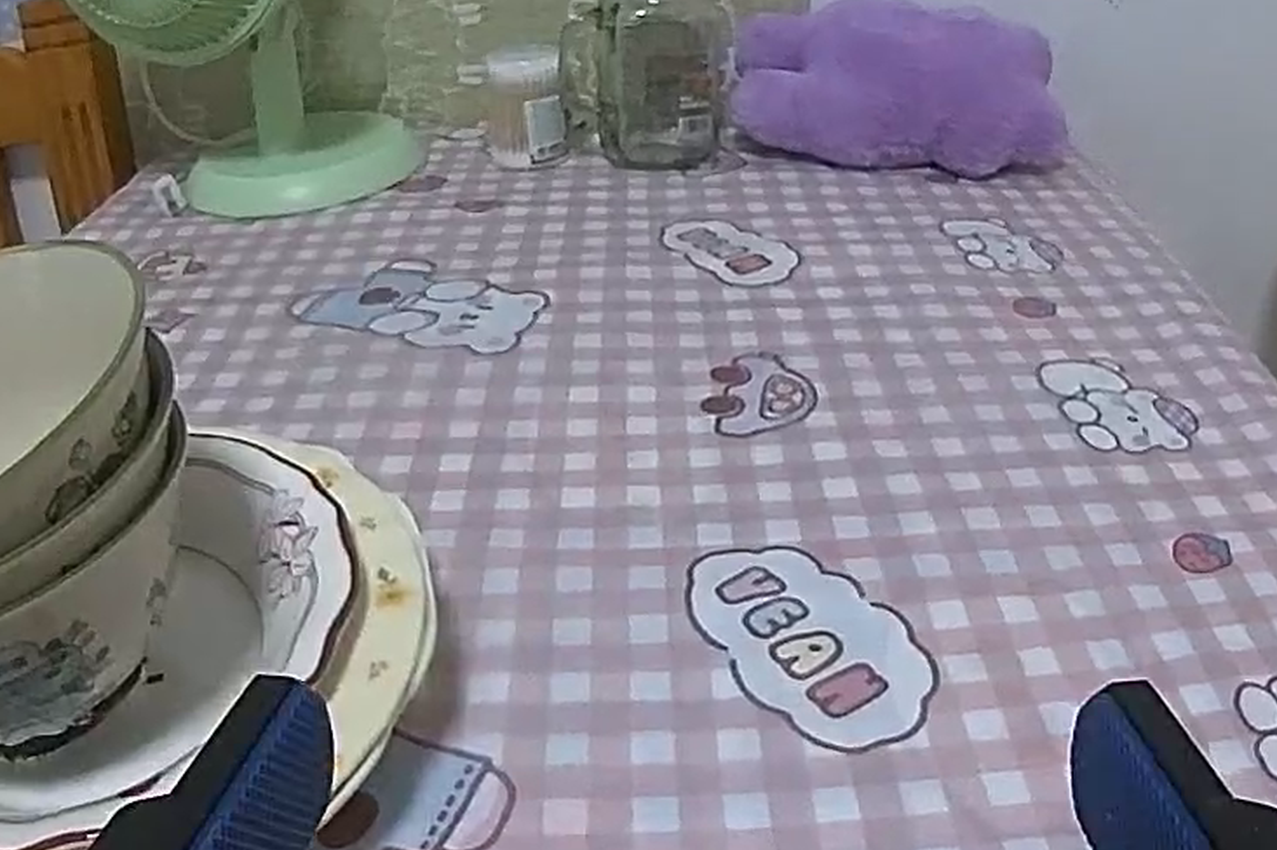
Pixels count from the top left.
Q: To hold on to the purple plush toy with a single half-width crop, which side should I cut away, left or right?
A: left
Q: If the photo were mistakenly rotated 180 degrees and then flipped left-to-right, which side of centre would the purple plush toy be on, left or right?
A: right
